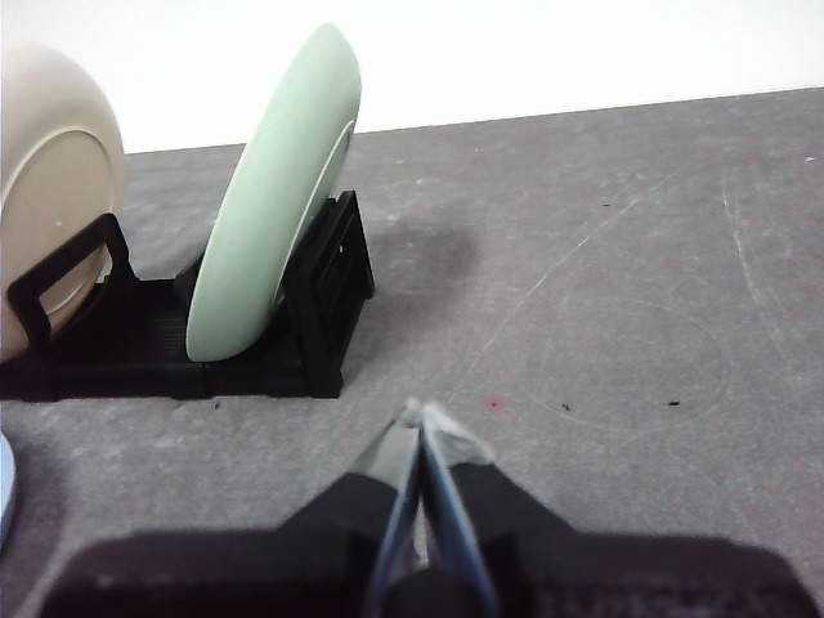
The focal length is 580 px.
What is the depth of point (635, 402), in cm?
29.9
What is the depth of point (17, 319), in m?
0.337
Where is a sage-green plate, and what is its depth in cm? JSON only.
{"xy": [287, 173], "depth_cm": 24.9}
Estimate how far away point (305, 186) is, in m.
0.262
